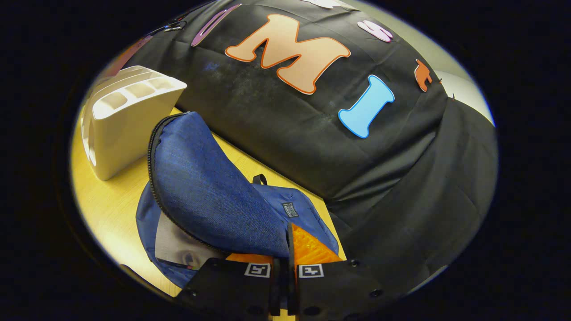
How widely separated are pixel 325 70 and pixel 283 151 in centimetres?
40.2

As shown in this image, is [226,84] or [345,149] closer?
[226,84]

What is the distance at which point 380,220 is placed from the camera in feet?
2.25

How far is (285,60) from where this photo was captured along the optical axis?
0.38m

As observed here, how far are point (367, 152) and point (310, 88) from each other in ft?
1.32

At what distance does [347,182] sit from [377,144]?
0.865ft

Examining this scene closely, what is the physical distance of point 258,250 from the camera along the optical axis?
8.6 cm

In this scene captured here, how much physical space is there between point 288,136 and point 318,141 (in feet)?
0.39

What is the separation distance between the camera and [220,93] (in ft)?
1.46

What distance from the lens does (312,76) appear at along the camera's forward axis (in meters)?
0.41

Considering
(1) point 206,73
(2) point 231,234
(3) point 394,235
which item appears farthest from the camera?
(3) point 394,235

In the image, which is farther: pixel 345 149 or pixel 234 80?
pixel 345 149

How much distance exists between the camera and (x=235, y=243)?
0.08 meters

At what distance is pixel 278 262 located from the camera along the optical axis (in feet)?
0.26

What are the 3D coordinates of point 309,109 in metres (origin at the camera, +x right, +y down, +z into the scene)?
(0.085, -0.227, 0.486)

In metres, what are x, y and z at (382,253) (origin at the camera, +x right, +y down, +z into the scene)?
(0.587, 0.621, 0.554)

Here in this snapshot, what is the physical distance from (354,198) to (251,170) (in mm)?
591

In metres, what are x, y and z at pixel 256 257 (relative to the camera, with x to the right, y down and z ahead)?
(-0.022, 0.077, 0.082)

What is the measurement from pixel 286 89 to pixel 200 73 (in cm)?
37.5

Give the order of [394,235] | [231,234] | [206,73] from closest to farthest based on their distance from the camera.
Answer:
[231,234] → [206,73] → [394,235]

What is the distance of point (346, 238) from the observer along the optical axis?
2.697ft

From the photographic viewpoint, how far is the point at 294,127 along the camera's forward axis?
1.712 ft
